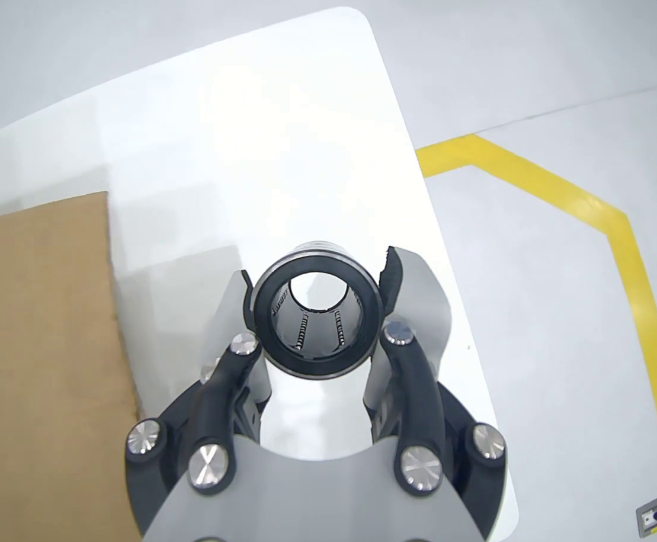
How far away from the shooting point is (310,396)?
27.5 cm

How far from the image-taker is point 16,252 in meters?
0.125

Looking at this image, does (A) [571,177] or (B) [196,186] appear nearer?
(B) [196,186]

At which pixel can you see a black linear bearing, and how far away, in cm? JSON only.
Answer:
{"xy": [319, 362], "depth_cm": 10.3}

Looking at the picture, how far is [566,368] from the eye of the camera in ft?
2.710

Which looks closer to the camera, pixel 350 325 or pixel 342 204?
pixel 350 325

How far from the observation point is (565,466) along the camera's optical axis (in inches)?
31.49

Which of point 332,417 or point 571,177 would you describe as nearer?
point 332,417

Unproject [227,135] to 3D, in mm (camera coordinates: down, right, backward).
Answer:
(-140, -107, -288)

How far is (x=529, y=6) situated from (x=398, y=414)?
5.044ft

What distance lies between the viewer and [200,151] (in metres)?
0.288

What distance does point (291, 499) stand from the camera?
53 millimetres

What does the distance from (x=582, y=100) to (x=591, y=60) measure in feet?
0.644

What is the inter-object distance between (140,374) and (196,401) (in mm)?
270

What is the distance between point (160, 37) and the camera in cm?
96.5

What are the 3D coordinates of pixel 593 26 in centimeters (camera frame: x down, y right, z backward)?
(-93.0, 100.6, -93.2)

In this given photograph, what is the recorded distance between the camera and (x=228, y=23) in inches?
37.91

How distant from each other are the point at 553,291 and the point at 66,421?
1.096 metres
